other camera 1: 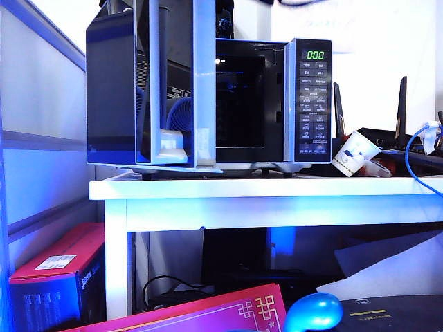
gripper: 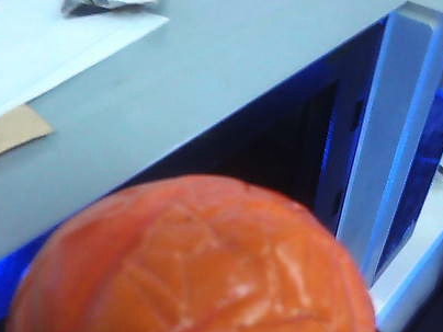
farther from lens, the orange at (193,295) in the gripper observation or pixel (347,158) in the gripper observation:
pixel (347,158) in the gripper observation
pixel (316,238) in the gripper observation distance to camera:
3.5 inches
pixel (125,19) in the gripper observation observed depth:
9.0 inches
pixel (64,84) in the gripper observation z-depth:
7.6 inches
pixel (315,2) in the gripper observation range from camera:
10.1 inches
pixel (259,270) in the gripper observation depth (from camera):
3.0 inches
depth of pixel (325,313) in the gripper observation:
3.1 inches
